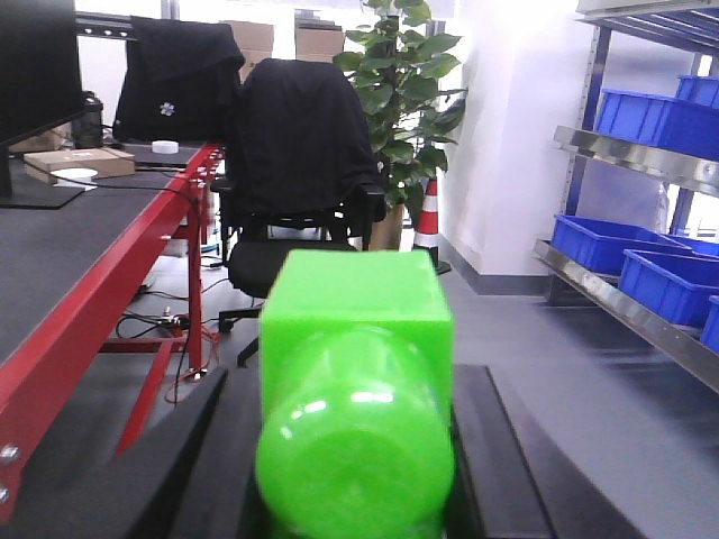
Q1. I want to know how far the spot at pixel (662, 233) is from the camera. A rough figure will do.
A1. ~9 feet

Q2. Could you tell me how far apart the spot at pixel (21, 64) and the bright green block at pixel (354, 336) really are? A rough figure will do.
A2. ~4 feet

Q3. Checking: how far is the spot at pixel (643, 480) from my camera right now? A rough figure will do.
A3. ~5 feet

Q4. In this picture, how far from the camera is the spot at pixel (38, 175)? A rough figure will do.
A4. ~5 feet

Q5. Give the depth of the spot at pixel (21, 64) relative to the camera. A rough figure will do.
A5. ~4 feet

